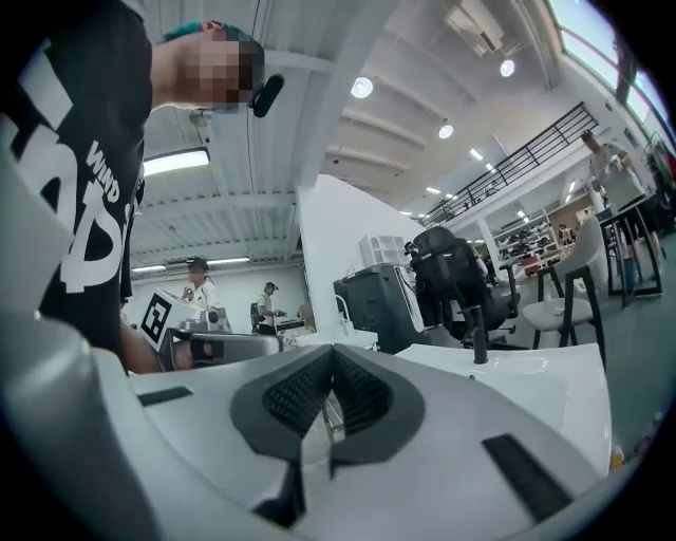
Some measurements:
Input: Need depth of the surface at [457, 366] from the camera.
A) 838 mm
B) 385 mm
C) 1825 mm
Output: B
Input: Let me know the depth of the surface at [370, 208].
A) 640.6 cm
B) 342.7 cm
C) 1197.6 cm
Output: B
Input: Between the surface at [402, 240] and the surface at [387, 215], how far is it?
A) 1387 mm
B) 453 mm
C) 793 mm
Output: C
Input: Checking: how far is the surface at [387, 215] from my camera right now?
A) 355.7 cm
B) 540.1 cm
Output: A
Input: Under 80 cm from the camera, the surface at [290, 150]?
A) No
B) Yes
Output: A
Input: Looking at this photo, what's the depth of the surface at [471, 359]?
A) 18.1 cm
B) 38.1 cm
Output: B
